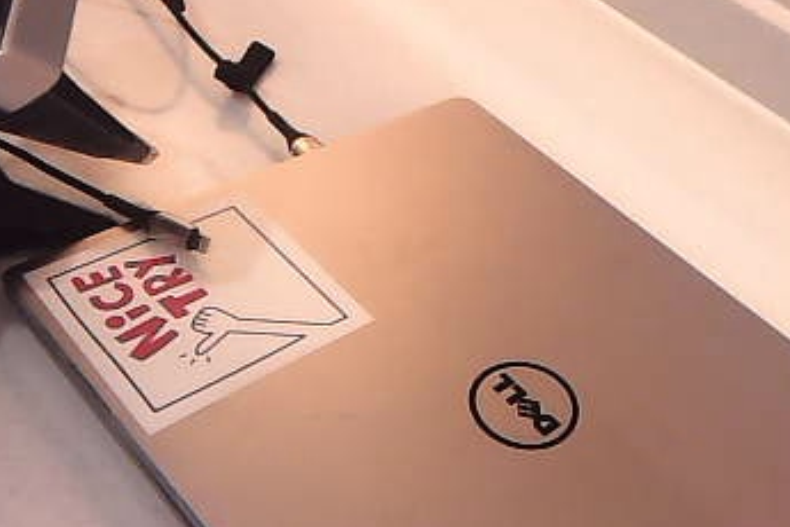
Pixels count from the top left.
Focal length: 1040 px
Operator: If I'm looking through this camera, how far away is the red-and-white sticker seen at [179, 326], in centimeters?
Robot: 37.6 centimeters
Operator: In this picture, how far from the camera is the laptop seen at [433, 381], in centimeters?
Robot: 37.7 centimeters
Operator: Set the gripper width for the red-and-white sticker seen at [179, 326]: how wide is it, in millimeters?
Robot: 89 millimeters
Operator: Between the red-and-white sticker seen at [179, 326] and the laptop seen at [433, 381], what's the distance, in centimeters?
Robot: 9.3 centimeters
